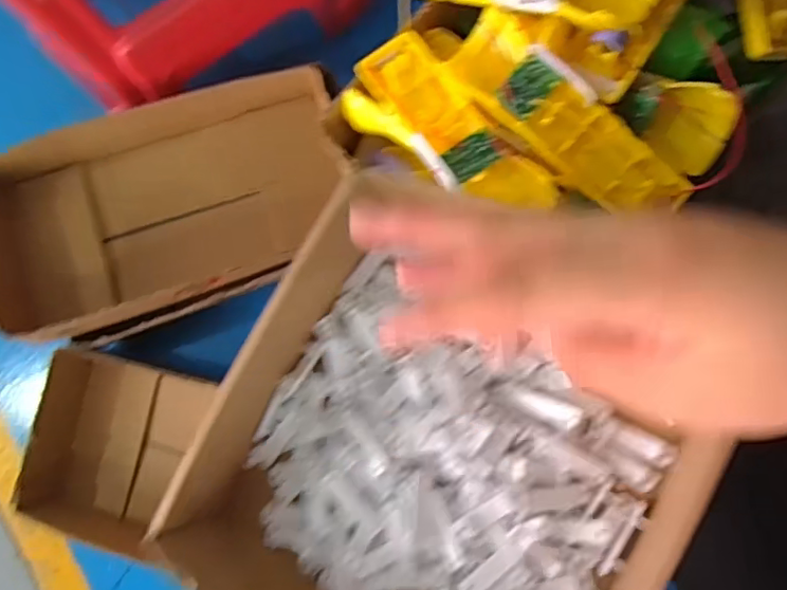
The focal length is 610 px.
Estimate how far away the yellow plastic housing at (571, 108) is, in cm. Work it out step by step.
Edges: (481, 12), (675, 206)
Physical size ≈ 16.5 cm
Apparent size = √((675 − 481)² + (206 − 12)²) = 274 px
Distance = focal length × physical size / apparent size = 610 × 16.5 / 274 = 36.7 cm
